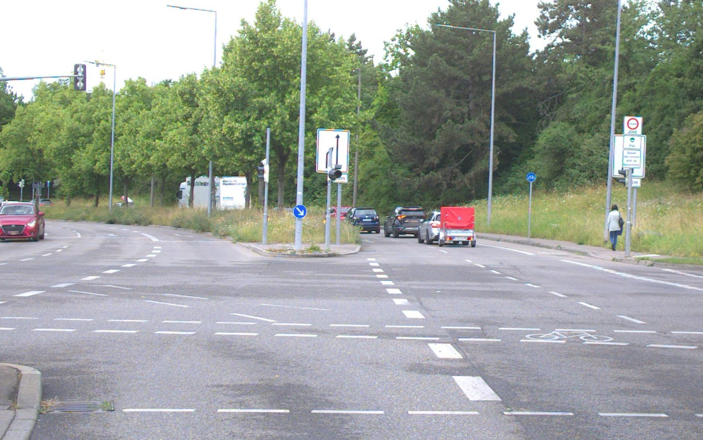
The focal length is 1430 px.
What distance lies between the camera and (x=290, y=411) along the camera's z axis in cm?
1058

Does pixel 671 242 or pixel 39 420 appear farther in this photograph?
pixel 671 242

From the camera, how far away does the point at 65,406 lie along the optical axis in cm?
1045

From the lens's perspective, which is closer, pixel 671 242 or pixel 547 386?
pixel 547 386

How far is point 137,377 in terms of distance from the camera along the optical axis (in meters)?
12.0

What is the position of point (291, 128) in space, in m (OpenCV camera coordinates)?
(-2.58, -3.90, 60.99)

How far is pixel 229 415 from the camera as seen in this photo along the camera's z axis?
33.2 feet

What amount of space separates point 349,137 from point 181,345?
38932 mm

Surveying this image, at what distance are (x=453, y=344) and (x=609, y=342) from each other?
1890mm

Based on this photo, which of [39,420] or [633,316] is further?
[633,316]

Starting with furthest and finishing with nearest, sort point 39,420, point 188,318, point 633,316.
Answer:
point 633,316 → point 188,318 → point 39,420

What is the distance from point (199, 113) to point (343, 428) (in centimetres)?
6970

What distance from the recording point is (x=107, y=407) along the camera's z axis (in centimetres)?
1045

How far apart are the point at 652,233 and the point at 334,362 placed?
127 ft

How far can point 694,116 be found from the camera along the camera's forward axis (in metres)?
76.9

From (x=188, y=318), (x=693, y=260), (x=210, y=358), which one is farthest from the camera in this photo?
(x=693, y=260)

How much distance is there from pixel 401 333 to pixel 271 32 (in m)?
46.8

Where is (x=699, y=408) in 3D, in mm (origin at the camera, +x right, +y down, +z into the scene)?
(2627, 1412, 10759)

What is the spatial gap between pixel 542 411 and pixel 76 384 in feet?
12.4

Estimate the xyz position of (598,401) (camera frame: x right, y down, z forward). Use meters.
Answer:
(1.93, 1.40, 11.13)

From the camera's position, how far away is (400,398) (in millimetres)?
11069

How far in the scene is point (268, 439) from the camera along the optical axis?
9.22m

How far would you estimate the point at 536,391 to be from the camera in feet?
37.8
